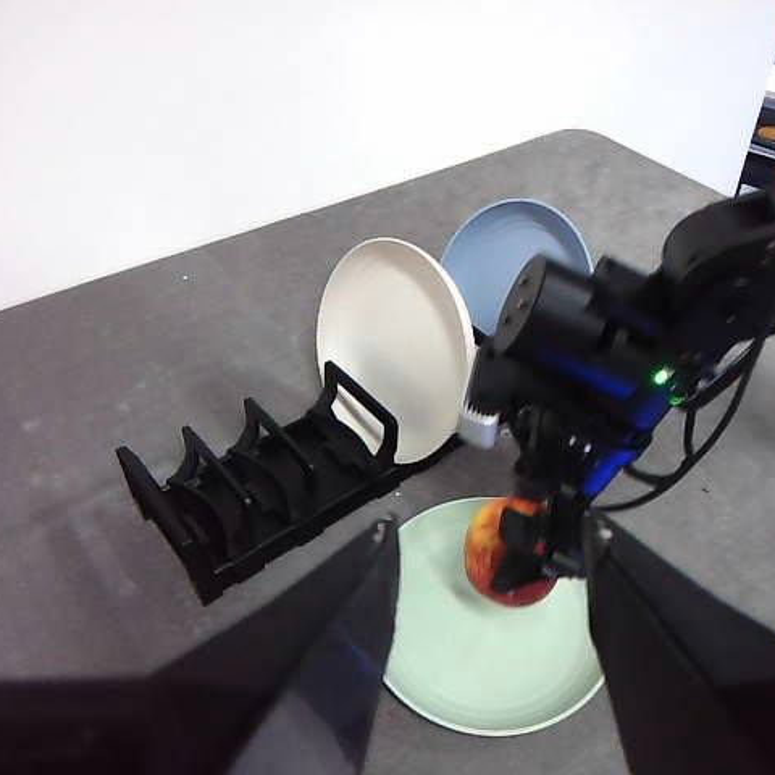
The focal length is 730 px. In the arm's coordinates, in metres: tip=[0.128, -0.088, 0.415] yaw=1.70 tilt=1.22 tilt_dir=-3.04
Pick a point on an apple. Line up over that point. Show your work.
Apple: pixel (483, 548)
Where the gripper would land: below the picture
Gap right in the picture ≈ 0.015 m
Gap up in the picture ≈ 0.241 m
Picture right, in the arm's axes = (cos(yaw), sin(yaw)) = (cos(1.70), sin(1.70)) = (-0.129, 0.992)
Picture up, in the arm's axes = (-sin(yaw), cos(yaw)) = (-0.992, -0.129)
Move = gap right × picture right + gap up × picture up = 0.015 × (-0.129, 0.992) + 0.241 × (-0.992, -0.129) = (-0.241, -0.016) m
Goal = tip + move = (0.128, -0.088) + (-0.241, -0.016) = (-0.113, -0.104) m
Distance to move = √((-0.241)² + (-0.016)²) = 0.242 m
Lined up already (within 0.02 m)? 0.242 ≥ 0.02, so no
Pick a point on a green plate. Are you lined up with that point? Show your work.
Green plate: pixel (473, 662)
Where the gripper would land: below the picture
Gap right in the picture ≈ 0.014 m
Gap up in the picture ≈ 0.198 m
Picture right, in the arm's axes = (cos(yaw), sin(yaw)) = (cos(1.70), sin(1.70)) = (-0.129, 0.992)
Picture up, in the arm's axes = (-sin(yaw), cos(yaw)) = (-0.992, -0.129)
Move = gap right × picture right + gap up × picture up = 0.014 × (-0.129, 0.992) + 0.198 × (-0.992, -0.129) = (-0.198, -0.012) m
Goal = tip + move = (0.128, -0.088) + (-0.198, -0.012) = (-0.070, -0.100) m
Distance to move = √((-0.198)² + (-0.012)²) = 0.198 m
Lined up (within 0.02 m)? 0.198 ≥ 0.02, so no
